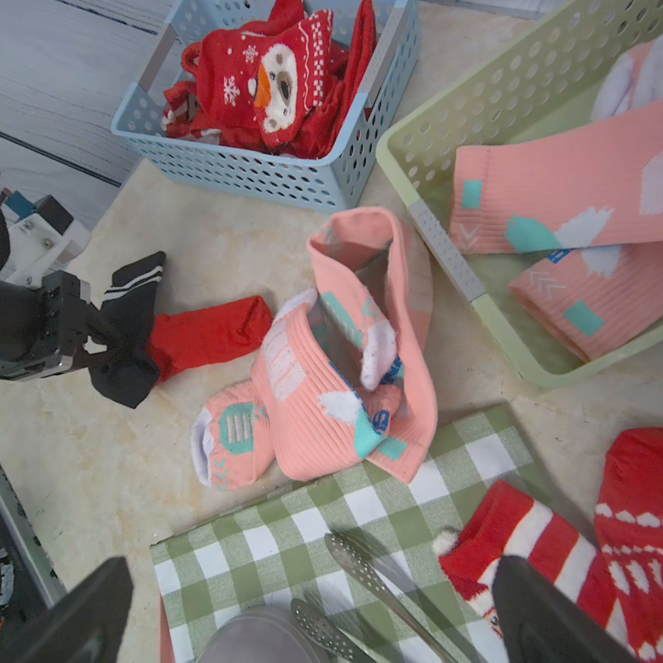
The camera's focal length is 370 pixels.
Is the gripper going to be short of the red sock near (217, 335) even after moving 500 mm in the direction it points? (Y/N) N.
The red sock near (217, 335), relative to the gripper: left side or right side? Left.
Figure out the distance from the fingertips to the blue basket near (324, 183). 30 cm.
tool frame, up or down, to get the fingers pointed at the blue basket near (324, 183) Up.
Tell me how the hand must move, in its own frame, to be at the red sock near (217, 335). Left 10 cm / down 7 cm / forward 28 cm.
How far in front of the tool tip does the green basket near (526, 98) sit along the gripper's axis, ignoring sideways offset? 28 cm.
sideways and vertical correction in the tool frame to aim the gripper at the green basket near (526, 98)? Right 16 cm / up 12 cm.
